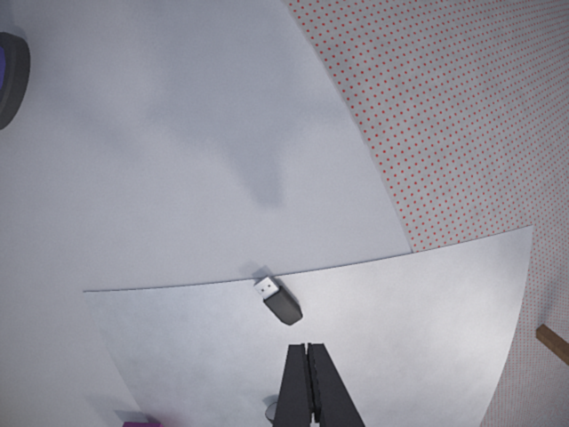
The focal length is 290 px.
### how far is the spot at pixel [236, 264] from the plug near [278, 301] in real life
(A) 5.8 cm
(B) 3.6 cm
B

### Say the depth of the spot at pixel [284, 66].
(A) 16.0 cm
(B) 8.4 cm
A

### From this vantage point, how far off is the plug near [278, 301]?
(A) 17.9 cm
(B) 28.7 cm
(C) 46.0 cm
A

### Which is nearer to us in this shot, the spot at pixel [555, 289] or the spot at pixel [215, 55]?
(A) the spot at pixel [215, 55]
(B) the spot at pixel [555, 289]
A

